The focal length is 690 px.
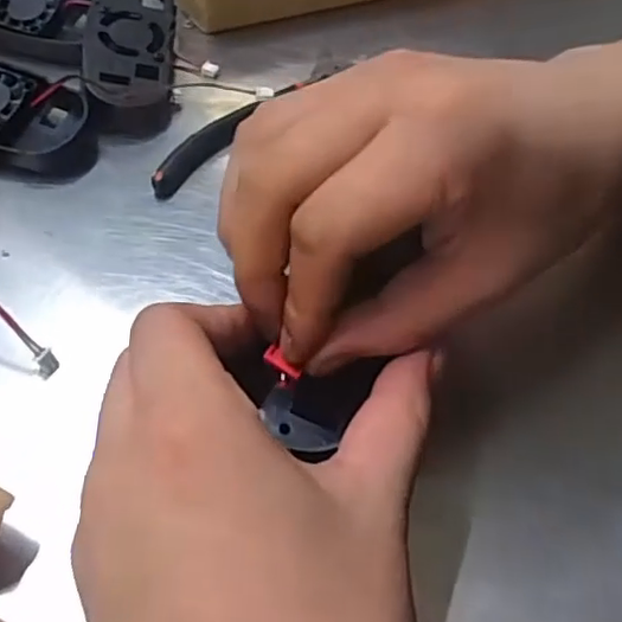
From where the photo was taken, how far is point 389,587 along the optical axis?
0.17 meters

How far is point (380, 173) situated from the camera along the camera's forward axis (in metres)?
0.18

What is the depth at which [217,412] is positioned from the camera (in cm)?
16.7

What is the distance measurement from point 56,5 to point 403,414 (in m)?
0.33

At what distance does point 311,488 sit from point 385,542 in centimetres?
2.4

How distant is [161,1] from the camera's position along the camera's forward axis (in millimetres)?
381

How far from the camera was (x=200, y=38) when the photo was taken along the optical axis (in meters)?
0.40

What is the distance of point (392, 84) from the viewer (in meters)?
0.20

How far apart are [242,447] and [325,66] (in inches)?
10.54

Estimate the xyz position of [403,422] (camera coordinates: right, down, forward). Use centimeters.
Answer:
(2.4, 2.9, 20.0)

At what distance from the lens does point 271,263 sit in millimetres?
206

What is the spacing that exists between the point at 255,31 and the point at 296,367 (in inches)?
10.69

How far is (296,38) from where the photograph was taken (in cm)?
40.5

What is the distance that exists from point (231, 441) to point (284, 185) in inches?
2.82

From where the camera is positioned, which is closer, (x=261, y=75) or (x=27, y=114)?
(x=27, y=114)

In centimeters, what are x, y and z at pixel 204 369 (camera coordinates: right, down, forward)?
(-2.8, 1.4, 17.7)

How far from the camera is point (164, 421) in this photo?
0.16 metres

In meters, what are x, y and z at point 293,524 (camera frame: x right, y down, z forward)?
(-0.005, 0.045, 0.159)

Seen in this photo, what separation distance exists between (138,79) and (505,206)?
0.23 metres
